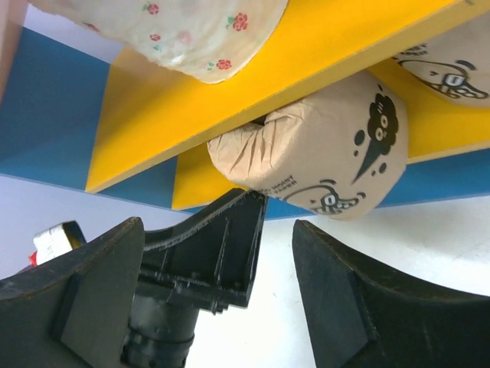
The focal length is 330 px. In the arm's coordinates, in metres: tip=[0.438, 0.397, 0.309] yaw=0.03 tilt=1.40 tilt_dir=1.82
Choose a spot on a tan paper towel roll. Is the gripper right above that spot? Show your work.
Tan paper towel roll: pixel (482, 64)
Spot straight below the gripper: (465, 279)
Offset right in the picture ≈ 0.096 m
Offset up in the picture ≈ 0.074 m
Picture right, in the arm's axes = (cos(yaw), sin(yaw)) = (cos(0.03), sin(0.03)) = (1.000, 0.030)
Picture up, in the arm's axes = (-sin(yaw), cos(yaw)) = (-0.030, 1.000)
Move = offset right × picture right + offset up × picture up = 0.096 × (1.000, 0.030) + 0.074 × (-0.030, 1.000) = (0.094, 0.077) m
New position = tip + move = (0.438, 0.397) + (0.094, 0.077) = (0.532, 0.474) m
Length of the move = √(0.094² + 0.077²) = 0.122 m
Lined up (within 0.02 m)? 0.122 ≥ 0.02, so no
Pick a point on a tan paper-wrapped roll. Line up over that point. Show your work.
Tan paper-wrapped roll: pixel (322, 159)
Spot straight below the gripper: (465, 279)
Offset right in the picture ≈ 0.014 m (measured in the arm's xy plane; from this camera angle, the point appears left of the landing spot)
Offset up in the picture ≈ 0.049 m
Picture right, in the arm's axes = (cos(yaw), sin(yaw)) = (cos(0.03), sin(0.03)) = (1.000, 0.030)
Picture up, in the arm's axes = (-sin(yaw), cos(yaw)) = (-0.030, 1.000)
Move = offset right × picture right + offset up × picture up = 0.014 × (1.000, 0.030) + 0.049 × (-0.030, 1.000) = (0.013, 0.049) m
New position = tip + move = (0.438, 0.397) + (0.013, 0.049) = (0.451, 0.446) m
Length of the move = √(0.013² + 0.049²) = 0.051 m
Lined up already (within 0.02 m)? 0.051 ≥ 0.02, so no
